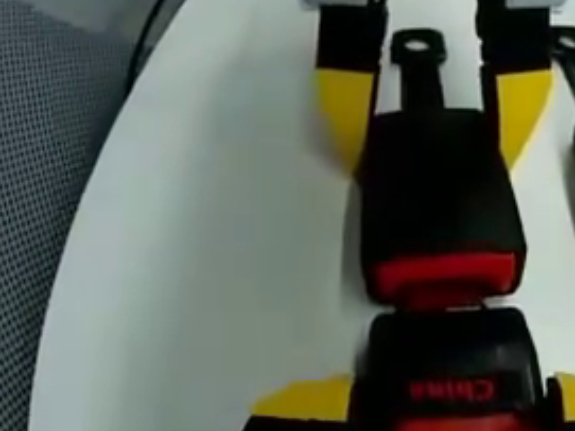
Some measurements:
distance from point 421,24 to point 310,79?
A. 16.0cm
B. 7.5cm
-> B.
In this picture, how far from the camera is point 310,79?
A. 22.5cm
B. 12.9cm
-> A.
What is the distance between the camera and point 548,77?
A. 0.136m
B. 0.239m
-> A.
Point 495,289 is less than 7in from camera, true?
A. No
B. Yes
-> B.
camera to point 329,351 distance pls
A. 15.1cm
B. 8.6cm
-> A.
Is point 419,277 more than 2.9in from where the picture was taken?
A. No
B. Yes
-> B.
